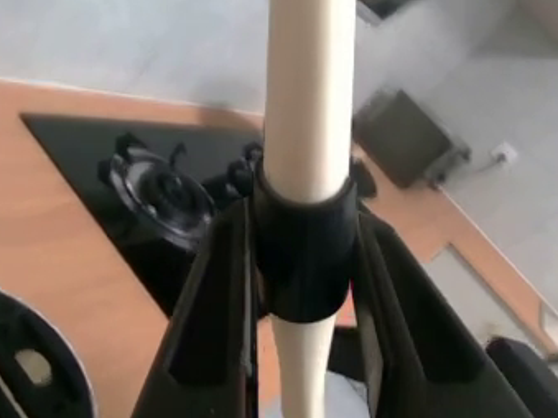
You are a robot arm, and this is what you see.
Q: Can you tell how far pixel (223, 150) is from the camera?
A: 43.7 inches
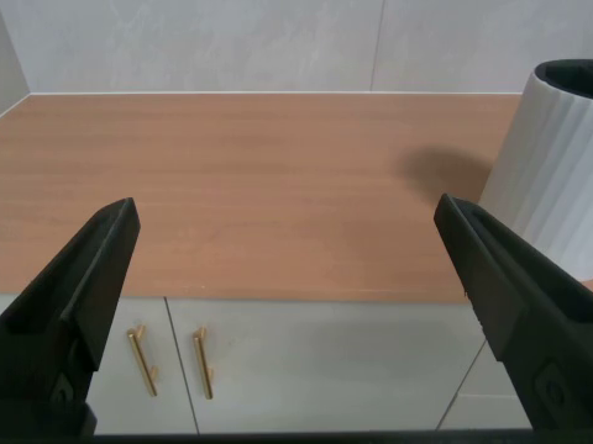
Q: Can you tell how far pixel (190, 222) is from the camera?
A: 20.5 inches
